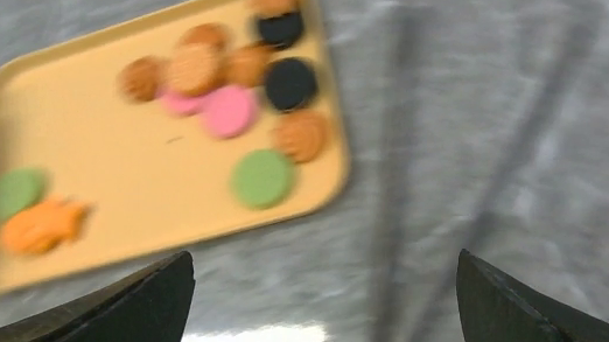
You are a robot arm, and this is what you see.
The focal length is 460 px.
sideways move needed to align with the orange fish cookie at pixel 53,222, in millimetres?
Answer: 210 mm left.
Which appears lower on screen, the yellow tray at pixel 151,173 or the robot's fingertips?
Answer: The robot's fingertips.
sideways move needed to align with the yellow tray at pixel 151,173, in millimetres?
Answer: 140 mm left.
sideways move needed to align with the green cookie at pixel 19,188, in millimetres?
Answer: 257 mm left.
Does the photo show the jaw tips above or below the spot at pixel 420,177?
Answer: Below.
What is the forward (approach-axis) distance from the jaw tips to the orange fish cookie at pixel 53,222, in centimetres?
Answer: 12.9 cm.
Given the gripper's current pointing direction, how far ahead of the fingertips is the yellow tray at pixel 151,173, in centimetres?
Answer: 16.5 cm.
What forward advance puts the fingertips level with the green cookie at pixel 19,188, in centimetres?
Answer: 16.8 cm.
